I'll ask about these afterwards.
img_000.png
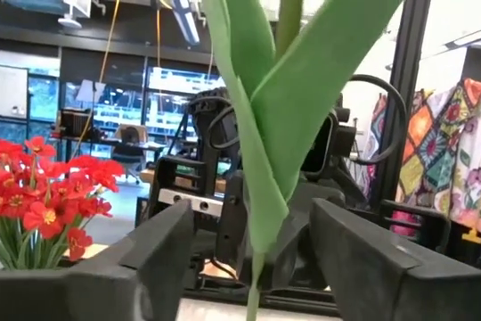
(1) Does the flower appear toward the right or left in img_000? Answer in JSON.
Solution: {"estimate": "left"}
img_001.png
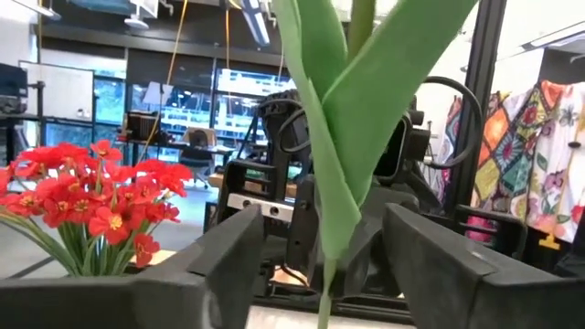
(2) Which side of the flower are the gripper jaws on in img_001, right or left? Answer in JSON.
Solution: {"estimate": "right"}
